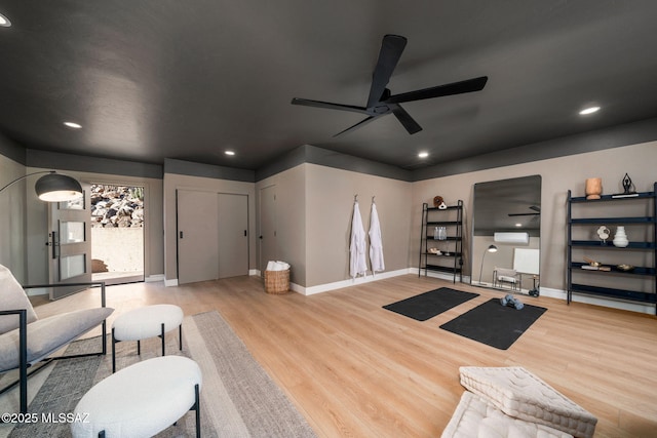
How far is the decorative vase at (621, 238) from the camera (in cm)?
316.0
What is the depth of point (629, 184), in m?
3.199
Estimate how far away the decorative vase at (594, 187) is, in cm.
333.4
